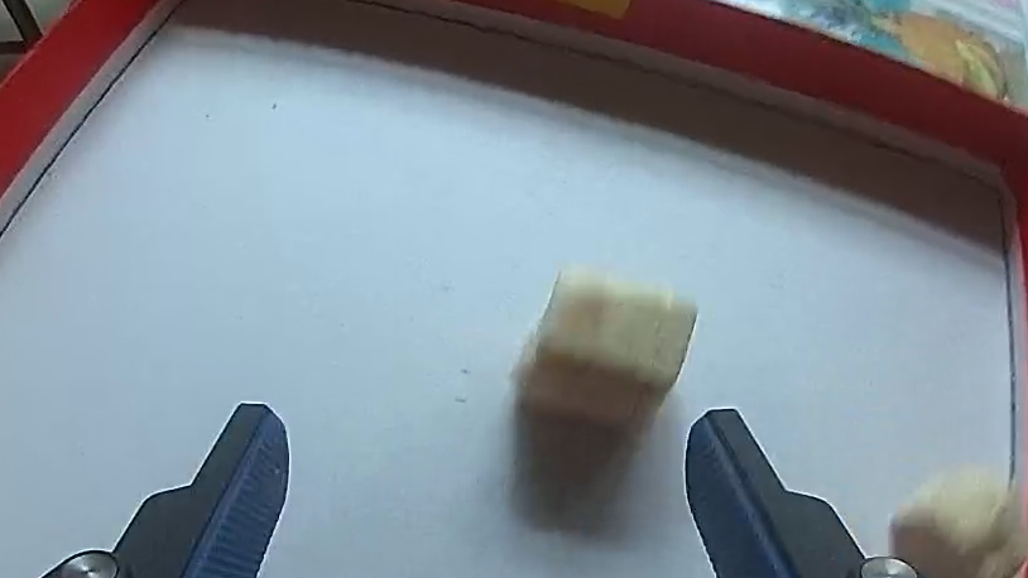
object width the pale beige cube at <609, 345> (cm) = 2.6
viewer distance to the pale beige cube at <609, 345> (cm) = 13.1
